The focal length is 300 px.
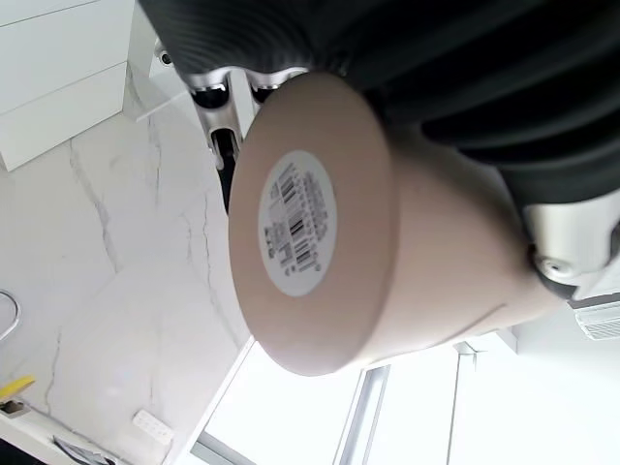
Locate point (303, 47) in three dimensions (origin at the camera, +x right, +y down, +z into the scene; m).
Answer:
(-0.003, -0.047, 0.071)

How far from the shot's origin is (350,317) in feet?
0.230

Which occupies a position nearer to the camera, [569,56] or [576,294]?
[569,56]

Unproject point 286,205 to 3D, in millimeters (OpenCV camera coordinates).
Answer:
(-8, -11, 80)

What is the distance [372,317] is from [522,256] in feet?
0.150

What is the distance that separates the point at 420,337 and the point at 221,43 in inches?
3.45

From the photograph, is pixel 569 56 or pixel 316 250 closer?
pixel 569 56

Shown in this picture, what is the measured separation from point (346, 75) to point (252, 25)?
0.023 meters

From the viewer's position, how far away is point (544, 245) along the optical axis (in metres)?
0.073

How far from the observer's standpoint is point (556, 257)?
74 mm

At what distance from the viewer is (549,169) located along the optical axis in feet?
0.183

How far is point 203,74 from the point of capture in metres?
0.086

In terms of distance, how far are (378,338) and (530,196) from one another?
0.045m

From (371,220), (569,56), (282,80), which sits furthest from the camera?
(282,80)

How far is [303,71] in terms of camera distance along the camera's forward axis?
0.083m

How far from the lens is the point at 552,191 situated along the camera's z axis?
0.060 m

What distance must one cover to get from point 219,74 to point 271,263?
0.056 metres

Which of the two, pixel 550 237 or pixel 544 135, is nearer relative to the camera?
pixel 544 135

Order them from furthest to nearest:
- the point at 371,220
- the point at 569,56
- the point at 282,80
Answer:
the point at 282,80, the point at 371,220, the point at 569,56

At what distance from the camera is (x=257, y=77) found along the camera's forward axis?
0.278 feet

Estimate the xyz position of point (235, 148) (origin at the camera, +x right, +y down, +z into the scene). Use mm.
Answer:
(-34, -43, 130)

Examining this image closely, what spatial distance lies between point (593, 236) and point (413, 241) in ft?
0.135

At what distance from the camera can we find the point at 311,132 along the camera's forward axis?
74mm
